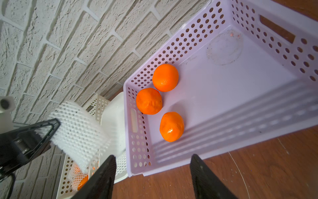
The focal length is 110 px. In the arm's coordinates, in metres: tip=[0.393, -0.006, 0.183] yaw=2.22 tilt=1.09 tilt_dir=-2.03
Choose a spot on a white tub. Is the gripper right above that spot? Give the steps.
White tub: at (113, 120)
Going straight down, the gripper lands at: (213, 159)
Error right in the picture ~ -0.334 m
Error up in the picture ~ 0.122 m
Picture right, in the arm's axes = (cos(yaw), sin(yaw)) = (cos(2.22), sin(2.22)) = (-0.605, 0.797)
Picture up, in the arm's axes = (-sin(yaw), cos(yaw)) = (-0.797, -0.605)
Move = error right * picture right + error up * picture up = -0.334 * (-0.605, 0.797) + 0.122 * (-0.797, -0.605) = (0.105, -0.340) m
Target = tip + move = (0.393, -0.006) + (0.105, -0.340) = (0.498, -0.346) m
Distance to move = sqrt(0.105**2 + (-0.340)**2) = 0.356 m
Lined up (within 0.02 m)? 0.356 >= 0.02, so no
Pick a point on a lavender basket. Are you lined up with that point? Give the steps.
Lavender basket: at (197, 31)
Going straight down, the gripper lands at: (213, 159)
Error right in the picture ~ 0.034 m, after correcting for the viewing angle (in raw pixels, the point is left of the landing spot)
Error up in the picture ~ 0.262 m
Picture right, in the arm's axes = (cos(yaw), sin(yaw)) = (cos(2.22), sin(2.22)) = (-0.605, 0.797)
Picture up, in the arm's axes = (-sin(yaw), cos(yaw)) = (-0.797, -0.605)
Move = error right * picture right + error up * picture up = 0.034 * (-0.605, 0.797) + 0.262 * (-0.797, -0.605) = (-0.229, -0.131) m
Target = tip + move = (0.393, -0.006) + (-0.229, -0.131) = (0.164, -0.137) m
Distance to move = sqrt((-0.229)**2 + (-0.131)**2) = 0.264 m
Lined up (within 0.02 m)? 0.264 >= 0.02, so no
